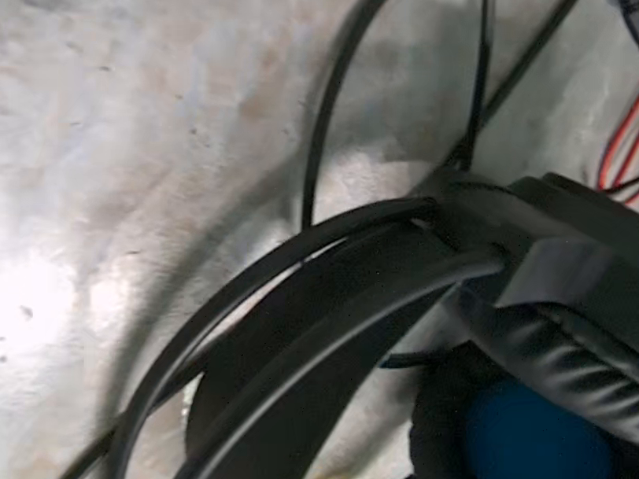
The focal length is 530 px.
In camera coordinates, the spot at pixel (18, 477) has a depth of 13 cm.
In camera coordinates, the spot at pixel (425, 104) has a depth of 18 cm.
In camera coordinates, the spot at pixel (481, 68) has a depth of 19 cm.
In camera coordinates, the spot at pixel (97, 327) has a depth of 13 cm.
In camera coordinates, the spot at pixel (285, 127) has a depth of 14 cm.
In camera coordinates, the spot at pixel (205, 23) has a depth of 12 cm.
